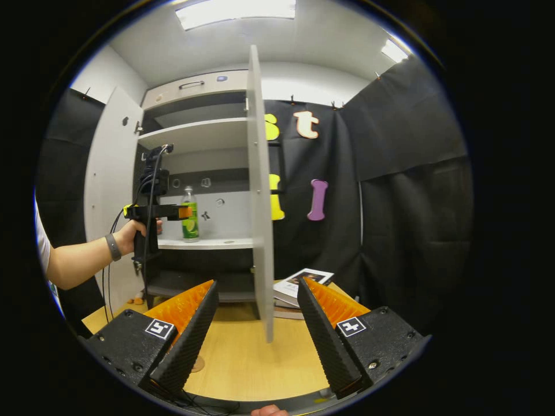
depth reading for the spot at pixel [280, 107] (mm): 1063
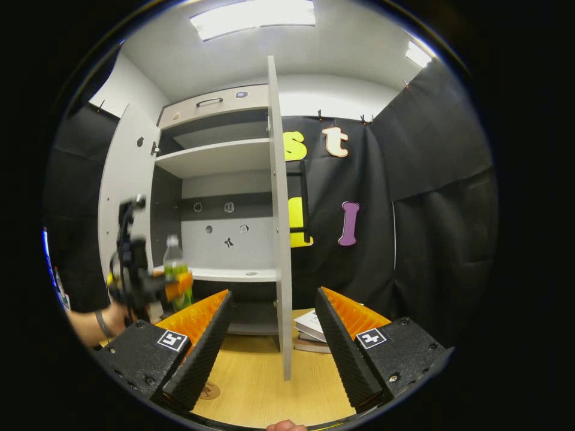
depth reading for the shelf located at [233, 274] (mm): 482
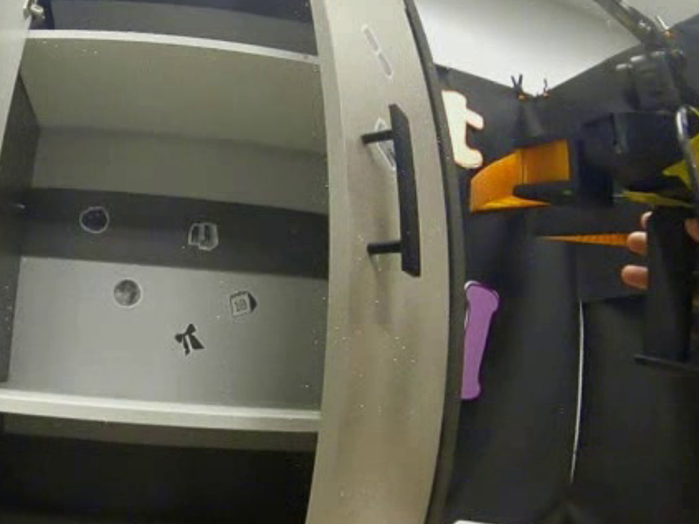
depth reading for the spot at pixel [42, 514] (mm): 498
